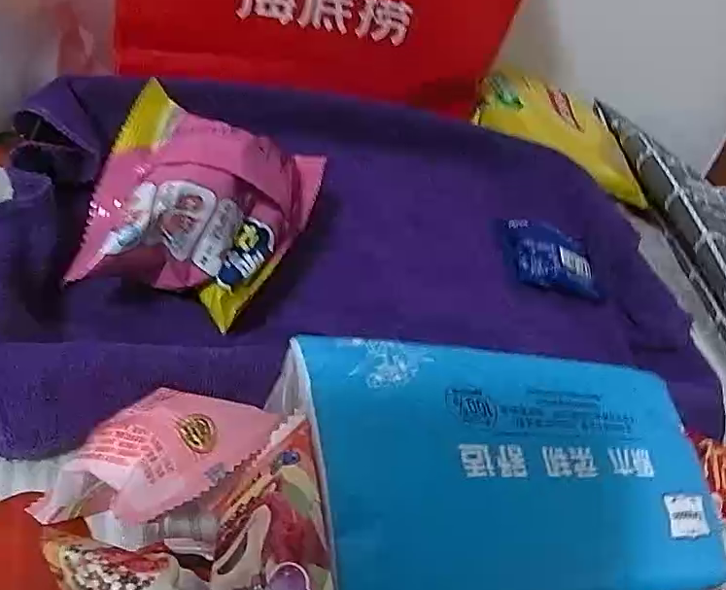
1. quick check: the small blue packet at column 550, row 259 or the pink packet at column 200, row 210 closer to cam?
the pink packet
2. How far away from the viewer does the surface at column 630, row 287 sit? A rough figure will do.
326 mm
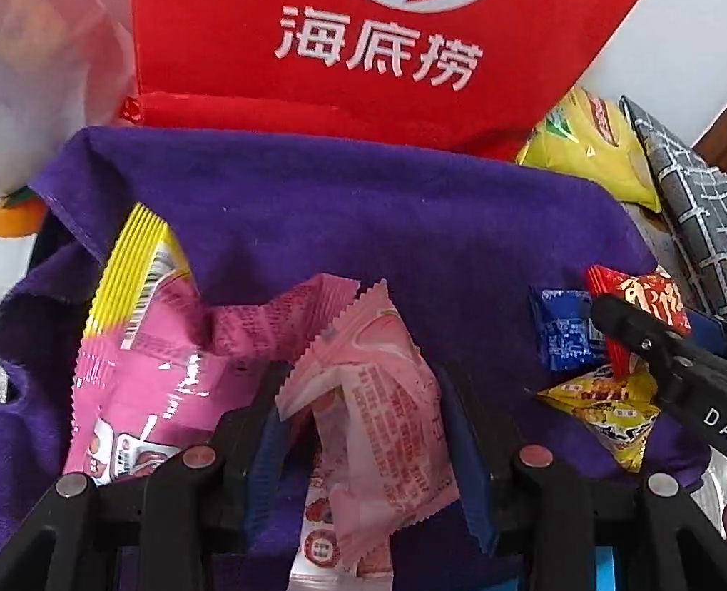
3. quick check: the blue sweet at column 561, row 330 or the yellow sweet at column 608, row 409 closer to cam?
the yellow sweet
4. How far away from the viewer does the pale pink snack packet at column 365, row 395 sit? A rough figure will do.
102 mm
